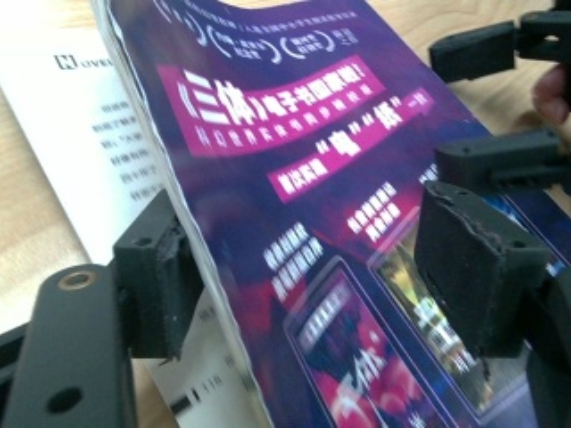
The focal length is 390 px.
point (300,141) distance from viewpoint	14cm
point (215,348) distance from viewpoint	11cm
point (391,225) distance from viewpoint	14cm
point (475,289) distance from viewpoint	8cm
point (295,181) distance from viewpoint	13cm
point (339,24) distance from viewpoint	19cm
